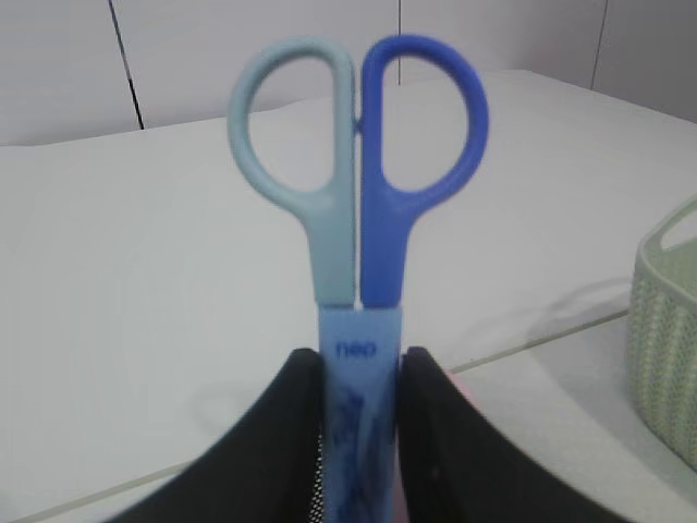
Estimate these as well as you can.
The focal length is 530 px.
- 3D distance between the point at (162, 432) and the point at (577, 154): 48.8 cm
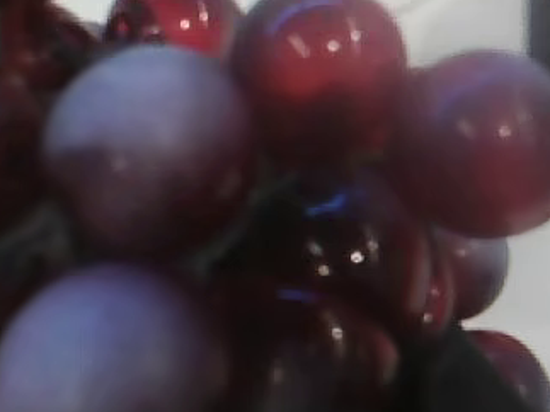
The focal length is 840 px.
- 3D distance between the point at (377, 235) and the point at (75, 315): 3.2 cm
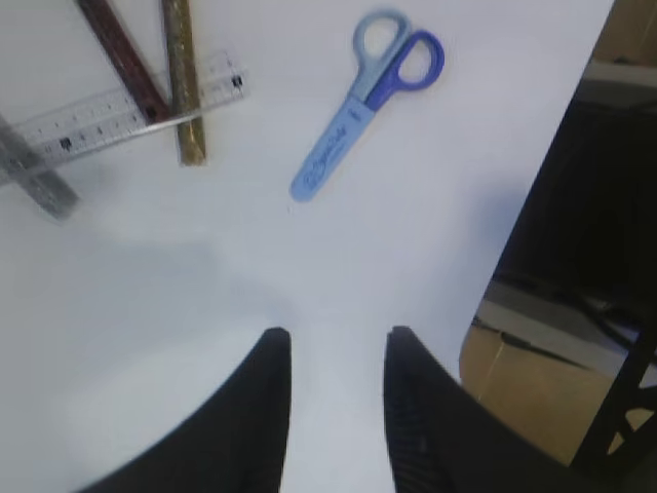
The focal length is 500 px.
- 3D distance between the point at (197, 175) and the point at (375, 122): 11.0 cm
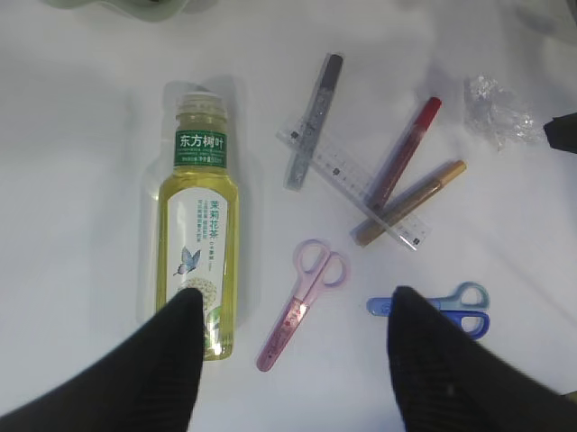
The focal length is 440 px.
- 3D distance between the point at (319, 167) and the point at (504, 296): 22.6 cm
